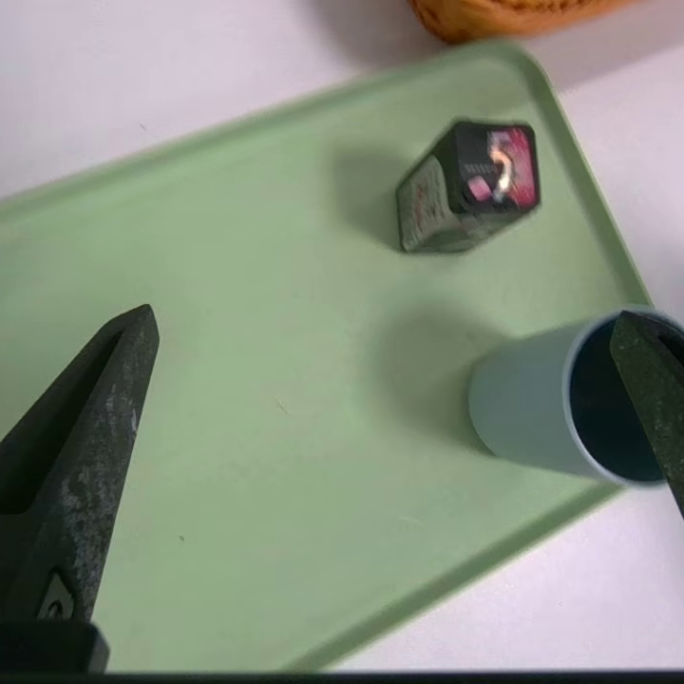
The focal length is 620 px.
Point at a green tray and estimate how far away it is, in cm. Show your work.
Location: (321, 504)
Edges: (187, 140), (365, 640)
Apparent size = sqrt((365 - 187)^2 + (640 - 140)^2) = 531 px
True size ≈ 27.3 cm
Distance = focal length * true size / apparent size = 620 * 27.3 / 531 = 31.9 cm
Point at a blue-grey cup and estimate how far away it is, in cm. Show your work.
Location: (549, 405)
Edges: (536, 334), (574, 474)
Apparent size = sqrt((574 - 536)^2 + (474 - 334)^2) = 145 px
True size ≈ 6.2 cm
Distance = focal length * true size / apparent size = 620 * 6.2 / 145 = 26.5 cm
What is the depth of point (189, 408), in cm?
30.5
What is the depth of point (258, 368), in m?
0.315
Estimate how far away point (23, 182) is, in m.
0.302
